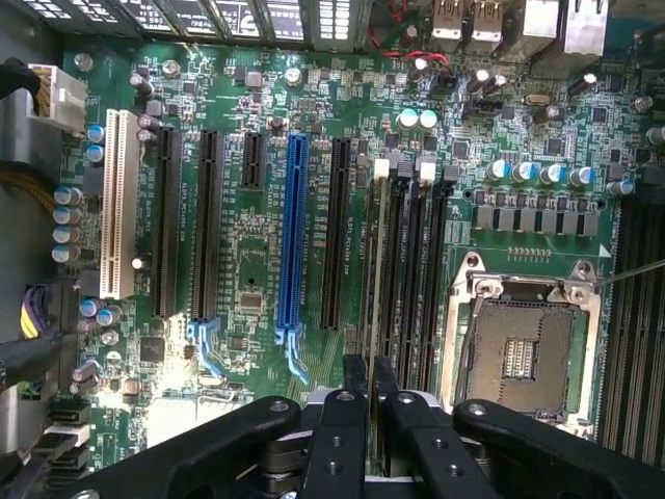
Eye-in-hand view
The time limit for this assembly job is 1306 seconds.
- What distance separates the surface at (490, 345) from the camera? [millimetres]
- Approximately 200 mm.
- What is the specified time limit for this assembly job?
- The specified time limit is 1306 seconds.
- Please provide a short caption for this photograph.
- A black gripper working above a green computer motherboard.
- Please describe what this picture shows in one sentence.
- A black gripper holds a thin, upright strip over a green computer motherboard that has several expansion slots, memory slots and an empty processor socket.
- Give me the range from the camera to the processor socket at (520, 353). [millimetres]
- Maybe 201 mm.
